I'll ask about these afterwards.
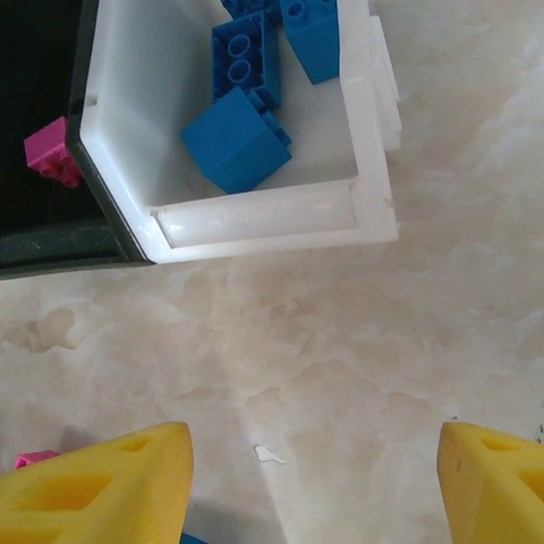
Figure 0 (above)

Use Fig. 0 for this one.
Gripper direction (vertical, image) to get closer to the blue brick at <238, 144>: up.
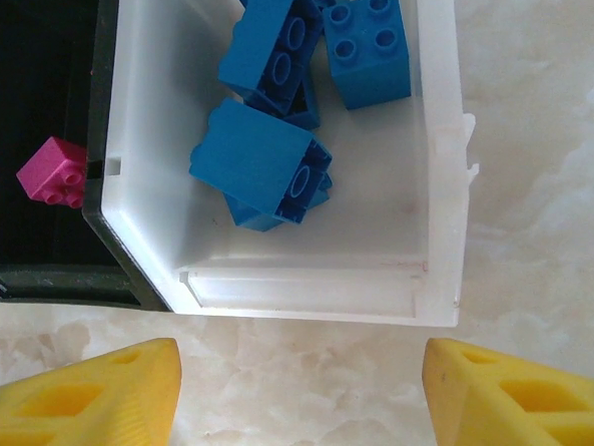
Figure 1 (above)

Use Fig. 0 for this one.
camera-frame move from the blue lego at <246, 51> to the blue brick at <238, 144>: 0 cm to the left, 6 cm down and 2 cm back
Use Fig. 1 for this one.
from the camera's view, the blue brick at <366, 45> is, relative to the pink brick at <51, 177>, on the right.
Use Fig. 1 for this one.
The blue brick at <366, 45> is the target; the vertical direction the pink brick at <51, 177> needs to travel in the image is up.
